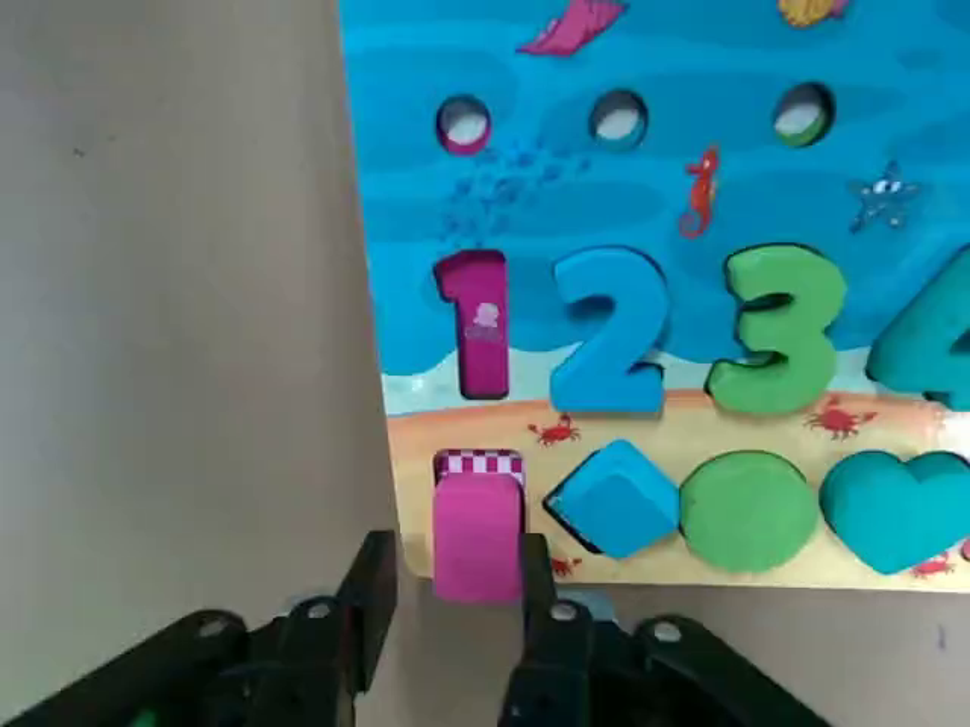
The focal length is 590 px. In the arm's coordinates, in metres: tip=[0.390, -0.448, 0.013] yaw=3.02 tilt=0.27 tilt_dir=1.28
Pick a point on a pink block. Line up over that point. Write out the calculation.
Pink block: pixel (476, 506)
Spot straight below the gripper: (456, 562)
Gap right in the image: about 0.006 m
Gap up in the image: about 0.019 m
Image right, in the arm's axes = (cos(yaw), sin(yaw)) = (cos(3.02), sin(3.02)) = (-0.993, 0.121)
Image up, in the arm's axes = (-sin(yaw), cos(yaw)) = (-0.121, -0.993)
Move = gap right * image right + gap up * image up = 0.006 * (-0.993, 0.121) + 0.019 * (-0.121, -0.993) = (-0.008, -0.018) m
Target = tip + move = (0.390, -0.448) + (-0.008, -0.018) = (0.382, -0.466) m
Length of the move = sqrt((-0.008)^2 + (-0.018)^2) = 0.01970 m
Lined up before the move (within 0.02 m)? 0.01970 < 0.02, so yes
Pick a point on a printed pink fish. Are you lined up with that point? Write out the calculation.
Printed pink fish: pixel (564, 34)
Spot straight below the gripper: (456, 562)
Gap right in the image: about 0.024 m
Gap up in the image: about 0.125 m
Image right, in the arm's axes = (cos(yaw), sin(yaw)) = (cos(3.02), sin(3.02)) = (-0.993, 0.121)
Image up, in the arm's axes = (-sin(yaw), cos(yaw)) = (-0.121, -0.993)
Move = gap right * image right + gap up * image up = 0.024 * (-0.993, 0.121) + 0.125 * (-0.121, -0.993) = (-0.039, -0.121) m
Target = tip + move = (0.390, -0.448) + (-0.039, -0.121) = (0.351, -0.569) m
Length of the move = sqrt((-0.039)^2 + (-0.121)^2) = 0.127 m
Lined up (within 0.02 m)? 0.127 >= 0.02, so no
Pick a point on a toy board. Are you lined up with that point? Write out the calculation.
Toy board: pixel (669, 227)
Spot straight below the gripper: (456, 562)
Gap right in the image: about 0.049 m
Gap up in the image: about 0.087 m
Image right, in the arm's axes = (cos(yaw), sin(yaw)) = (cos(3.02), sin(3.02)) = (-0.993, 0.121)
Image up, in the arm's axes = (-sin(yaw), cos(yaw)) = (-0.121, -0.993)
Move = gap right * image right + gap up * image up = 0.049 * (-0.993, 0.121) + 0.087 * (-0.121, -0.993) = (-0.059, -0.080) m
Target = tip + move = (0.390, -0.448) + (-0.059, -0.080) = (0.331, -0.528) m
Length of the move = sqrt((-0.059)^2 + (-0.080)^2) = 0.099 m
Lined up (within 0.02 m)? 0.099 >= 0.02, so no
